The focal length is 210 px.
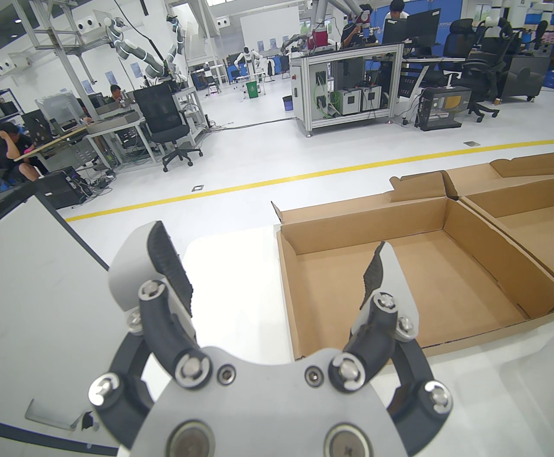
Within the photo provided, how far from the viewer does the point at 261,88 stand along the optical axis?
18.715ft

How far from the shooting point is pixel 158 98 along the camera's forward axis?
2596mm

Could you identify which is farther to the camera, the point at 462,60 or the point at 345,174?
the point at 462,60

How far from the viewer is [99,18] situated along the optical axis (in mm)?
2513

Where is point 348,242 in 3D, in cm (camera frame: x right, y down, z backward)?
(14.9, 2.1, -39.4)

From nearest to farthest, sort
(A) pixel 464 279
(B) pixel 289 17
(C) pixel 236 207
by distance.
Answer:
(A) pixel 464 279 → (C) pixel 236 207 → (B) pixel 289 17

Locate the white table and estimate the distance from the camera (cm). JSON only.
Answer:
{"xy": [233, 277], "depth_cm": 39.8}

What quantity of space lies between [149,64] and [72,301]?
3560 millimetres

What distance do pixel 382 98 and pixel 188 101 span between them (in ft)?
9.725

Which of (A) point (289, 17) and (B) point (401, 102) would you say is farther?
(A) point (289, 17)

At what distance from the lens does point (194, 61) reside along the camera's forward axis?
186.76 inches

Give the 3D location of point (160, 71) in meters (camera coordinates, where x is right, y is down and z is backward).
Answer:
(-1.578, -2.306, -2.842)

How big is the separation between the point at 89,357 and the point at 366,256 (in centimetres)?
61.9

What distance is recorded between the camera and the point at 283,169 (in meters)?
2.242

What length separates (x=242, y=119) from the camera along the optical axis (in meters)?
4.086

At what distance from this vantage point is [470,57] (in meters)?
2.518

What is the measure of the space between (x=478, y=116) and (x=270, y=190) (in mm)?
2987

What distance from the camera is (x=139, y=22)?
3001 mm
